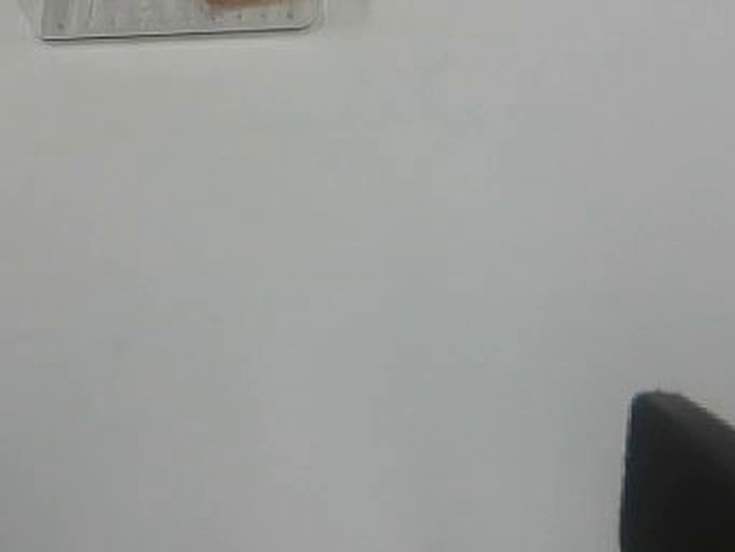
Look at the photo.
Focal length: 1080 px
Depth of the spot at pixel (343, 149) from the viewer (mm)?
About 409 millimetres.
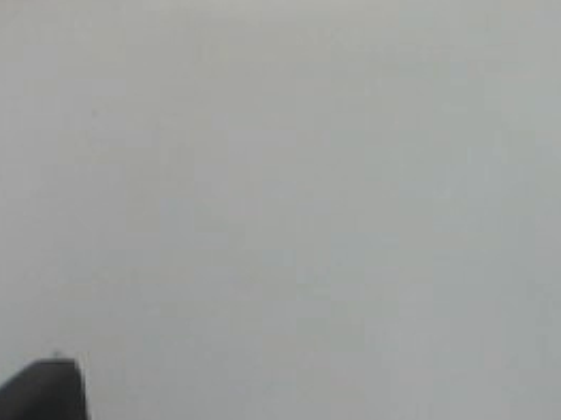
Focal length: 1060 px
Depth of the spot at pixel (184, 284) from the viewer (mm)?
About 378 millimetres.
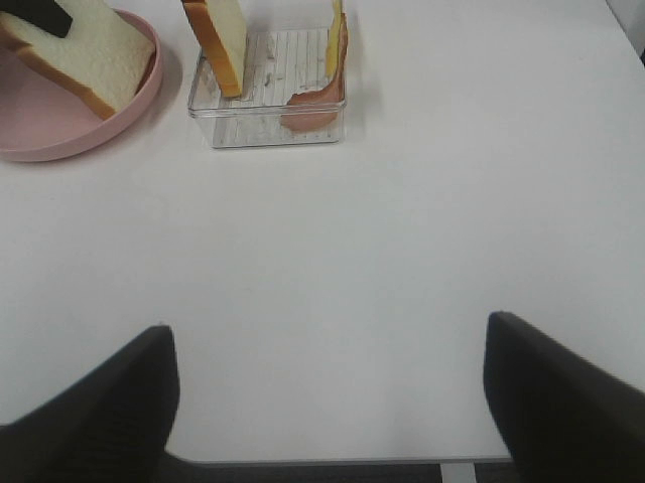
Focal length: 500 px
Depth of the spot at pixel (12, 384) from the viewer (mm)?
About 341 millimetres.
